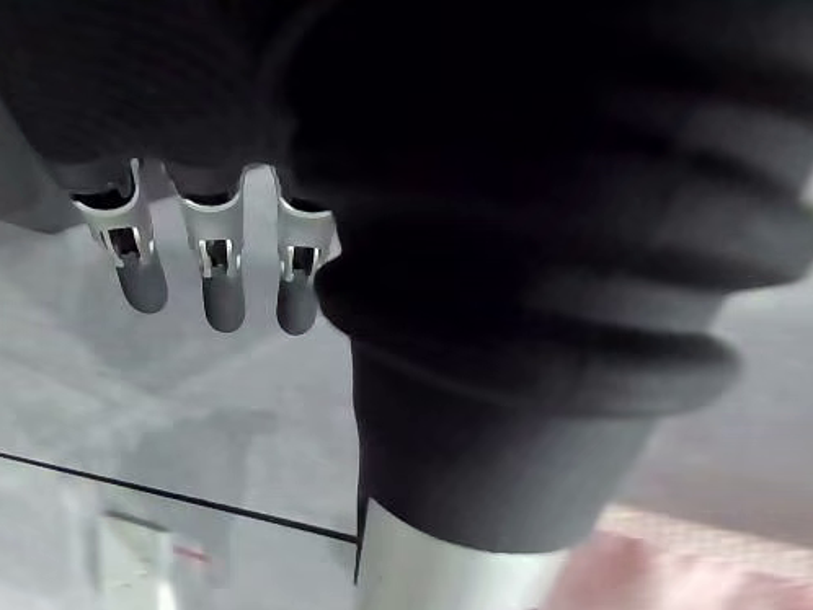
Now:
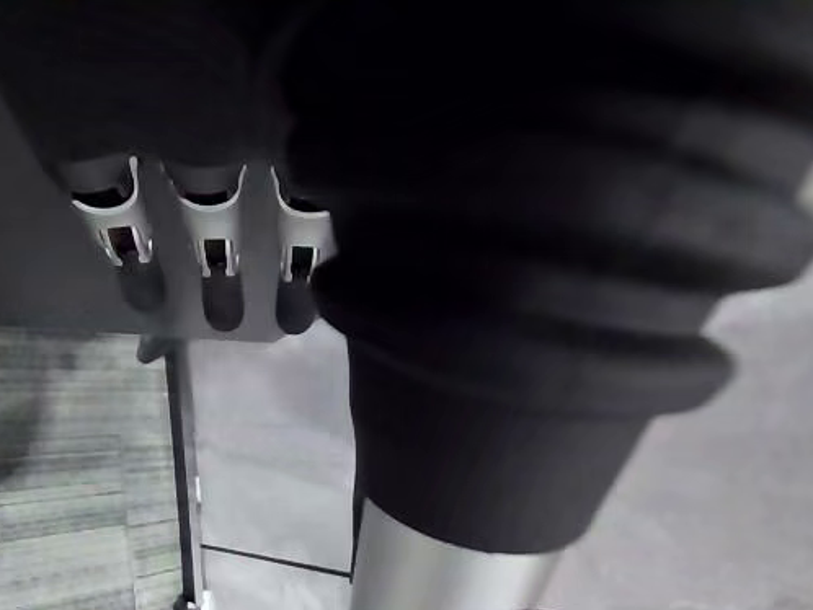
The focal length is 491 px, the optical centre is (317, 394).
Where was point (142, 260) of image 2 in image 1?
on the gripper
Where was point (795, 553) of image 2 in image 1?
hidden
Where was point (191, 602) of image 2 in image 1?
out of view
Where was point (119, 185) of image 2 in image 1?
on the gripper
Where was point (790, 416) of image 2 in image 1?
hidden
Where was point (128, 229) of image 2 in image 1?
on the gripper
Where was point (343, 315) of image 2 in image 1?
on the gripper
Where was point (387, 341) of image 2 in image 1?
on the gripper
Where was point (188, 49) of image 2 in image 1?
on the gripper
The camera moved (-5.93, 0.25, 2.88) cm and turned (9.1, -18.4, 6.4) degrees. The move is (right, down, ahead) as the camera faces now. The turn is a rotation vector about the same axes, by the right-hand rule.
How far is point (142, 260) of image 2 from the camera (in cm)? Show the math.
In image 1: it moves with the camera, so can't triangulate
Estimated depth ≈ 14.7 cm
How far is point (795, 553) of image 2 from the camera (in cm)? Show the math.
In image 1: hidden, so can't triangulate
Estimated depth ≈ 20.8 cm
